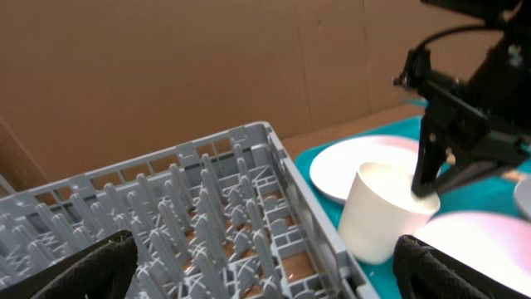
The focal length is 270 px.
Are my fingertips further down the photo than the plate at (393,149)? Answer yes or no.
Yes
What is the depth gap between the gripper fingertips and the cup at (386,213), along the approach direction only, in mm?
~119 mm
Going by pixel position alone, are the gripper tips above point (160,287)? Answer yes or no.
Yes
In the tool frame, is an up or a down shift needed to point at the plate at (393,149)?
Down
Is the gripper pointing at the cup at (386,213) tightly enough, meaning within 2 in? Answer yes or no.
No
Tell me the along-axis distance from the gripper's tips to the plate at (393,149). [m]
~0.330 m
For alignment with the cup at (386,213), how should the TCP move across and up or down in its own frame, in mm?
Right 107 mm, down 82 mm
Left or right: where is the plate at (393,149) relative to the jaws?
Right
